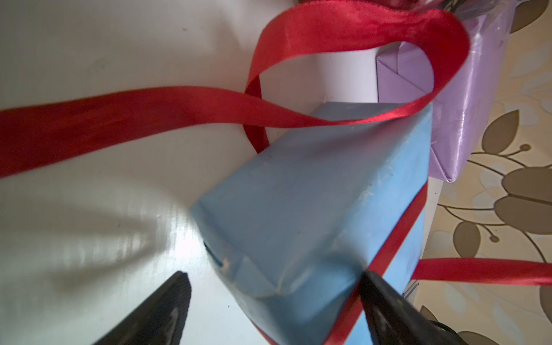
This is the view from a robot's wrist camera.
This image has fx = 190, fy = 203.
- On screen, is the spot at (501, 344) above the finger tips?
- No.
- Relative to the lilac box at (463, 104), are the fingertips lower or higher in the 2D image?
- Lower.
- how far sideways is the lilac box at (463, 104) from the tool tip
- Right by 16.1cm.
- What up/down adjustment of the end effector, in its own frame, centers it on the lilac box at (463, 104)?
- Up by 6.2cm.
